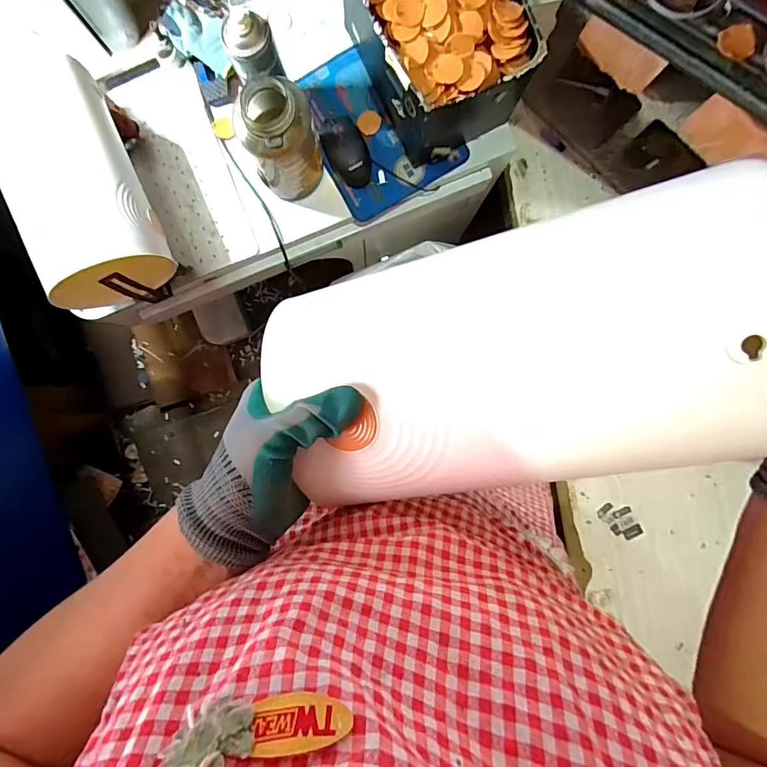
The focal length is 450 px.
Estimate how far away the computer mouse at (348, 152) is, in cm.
71.6
